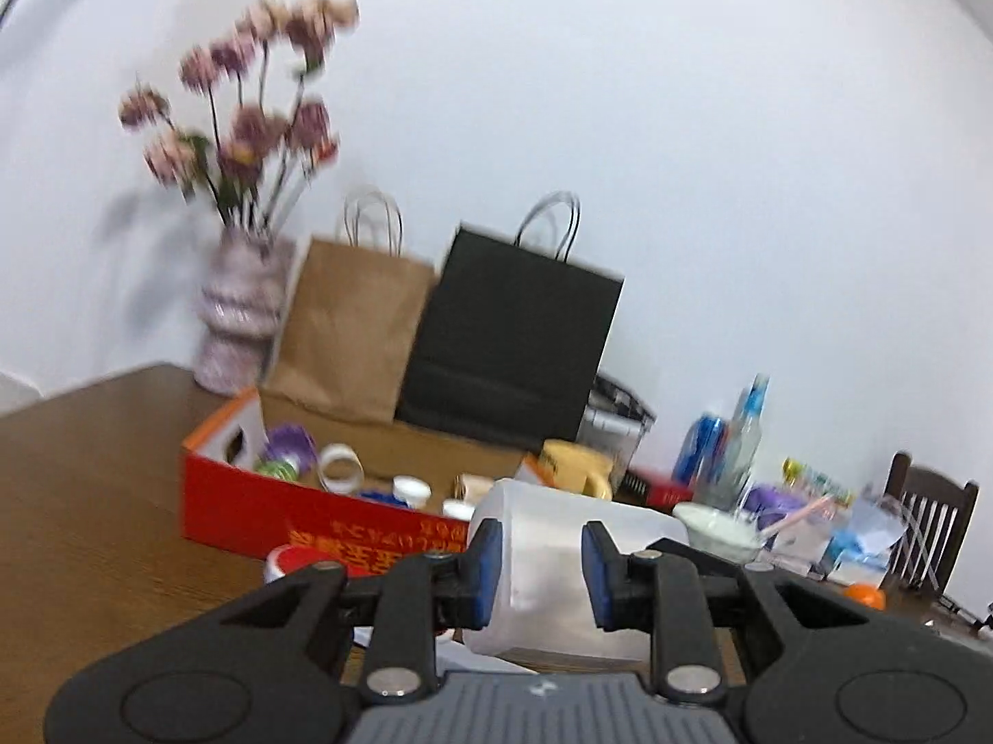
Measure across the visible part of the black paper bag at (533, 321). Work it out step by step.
Physical span ≈ 25.2 cm
Edges: (433, 291), (604, 343)
Span in pixels = √((604 − 433)² + (343 − 291)²) = 179 px
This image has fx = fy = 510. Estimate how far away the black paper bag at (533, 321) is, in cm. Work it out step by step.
Distance from the camera = focal length × physical span ÷ span in pixels = 510 × 25.2 ÷ 179 = 71.8 cm
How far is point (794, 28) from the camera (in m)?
0.79
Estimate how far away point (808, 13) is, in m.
0.79
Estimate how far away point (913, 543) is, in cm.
95.3
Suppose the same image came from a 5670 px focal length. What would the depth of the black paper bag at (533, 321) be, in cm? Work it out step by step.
Distance from the camera = focal length × physical span ÷ span in pixels = 5670 × 25.2 ÷ 179 = 798.2 cm
